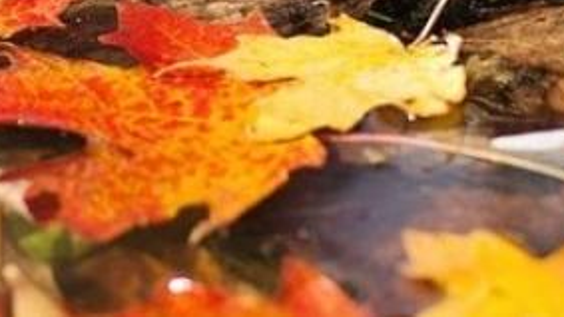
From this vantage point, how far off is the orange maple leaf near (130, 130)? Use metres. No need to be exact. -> 0.61 metres
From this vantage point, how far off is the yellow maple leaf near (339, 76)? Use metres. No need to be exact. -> 0.63 metres
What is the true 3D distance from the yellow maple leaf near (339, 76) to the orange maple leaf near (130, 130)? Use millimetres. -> 56 millimetres
